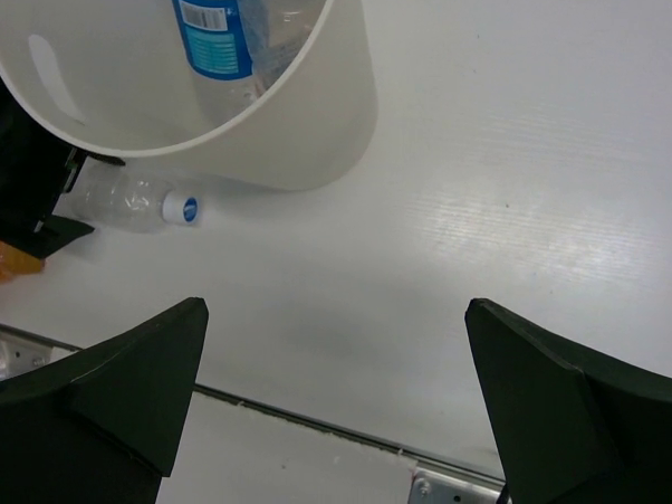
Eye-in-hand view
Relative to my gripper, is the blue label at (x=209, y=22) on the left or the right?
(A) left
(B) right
A
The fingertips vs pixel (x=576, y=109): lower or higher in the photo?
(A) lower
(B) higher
A
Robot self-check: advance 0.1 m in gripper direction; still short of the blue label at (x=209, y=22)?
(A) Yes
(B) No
A
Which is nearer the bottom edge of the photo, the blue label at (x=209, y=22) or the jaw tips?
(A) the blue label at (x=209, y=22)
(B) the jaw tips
B
